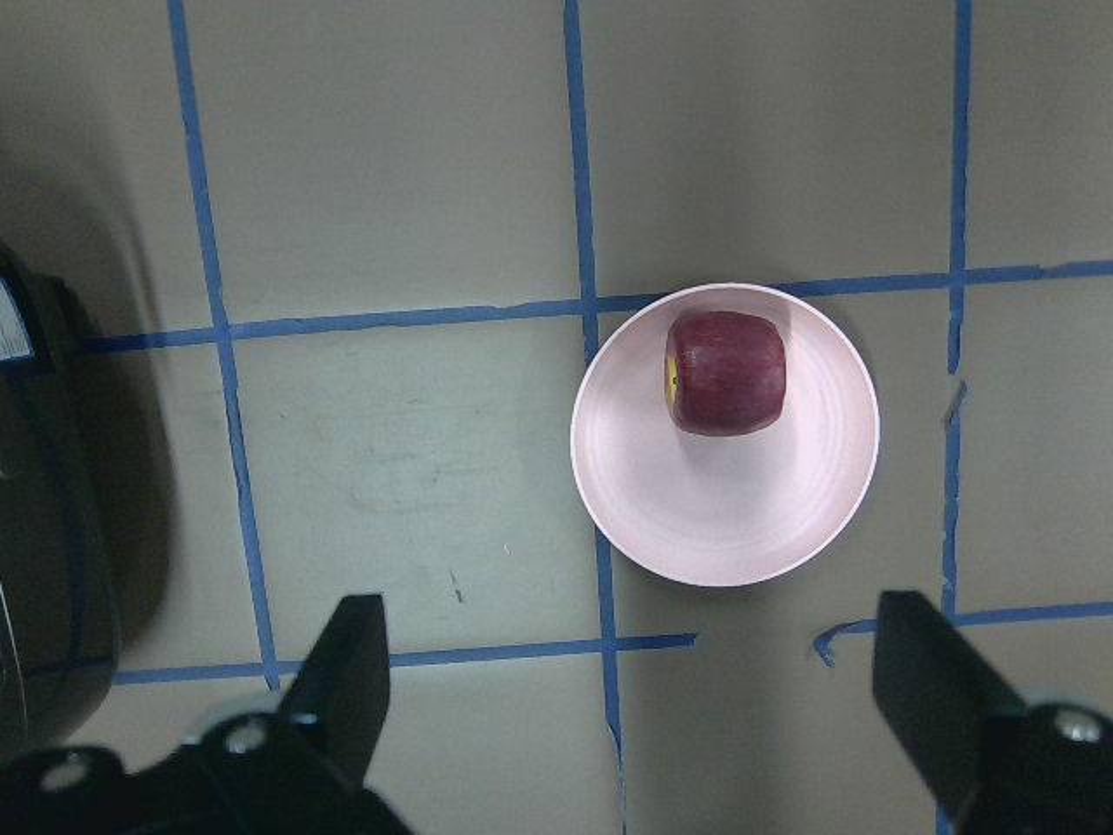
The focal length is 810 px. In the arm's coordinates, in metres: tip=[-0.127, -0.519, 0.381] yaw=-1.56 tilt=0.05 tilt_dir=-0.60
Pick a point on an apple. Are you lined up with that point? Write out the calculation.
Apple: pixel (724, 355)
Going straight down, the gripper lands at: (585, 384)
Offset right in the picture ≈ 0.077 m
Offset up in the picture ≈ 0.021 m
Picture right, in the arm's axes = (cos(yaw), sin(yaw)) = (cos(-1.56), sin(-1.56)) = (0.011, -1.000)
Picture up, in the arm's axes = (-sin(yaw), cos(yaw)) = (1.000, 0.011)
Move = offset right × picture right + offset up × picture up = 0.077 × (0.011, -1.000) + 0.021 × (1.000, 0.011) = (0.022, -0.077) m
Target = tip + move = (-0.127, -0.519) + (0.022, -0.077) = (-0.105, -0.596) m
Length of the move = √(0.022² + (-0.077)²) = 0.080 m
Lined up (within 0.02 m)? 0.080 ≥ 0.02, so no
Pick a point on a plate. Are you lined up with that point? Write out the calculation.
Plate: pixel (708, 512)
Going straight down, the gripper lands at: (585, 384)
Offset right in the picture ≈ 0.082 m
Offset up in the picture ≈ -0.092 m
Picture right, in the arm's axes = (cos(yaw), sin(yaw)) = (cos(-1.56), sin(-1.56)) = (0.011, -1.000)
Picture up, in the arm's axes = (-sin(yaw), cos(yaw)) = (1.000, 0.011)
Move = offset right × picture right + offset up × picture up = 0.082 × (0.011, -1.000) + (-0.092) × (1.000, 0.011) = (-0.091, -0.083) m
Target = tip + move = (-0.127, -0.519) + (-0.091, -0.083) = (-0.218, -0.602) m
Length of the move = √((-0.091)² + (-0.083)²) = 0.123 m
Lined up (within 0.02 m)? 0.123 ≥ 0.02, so no
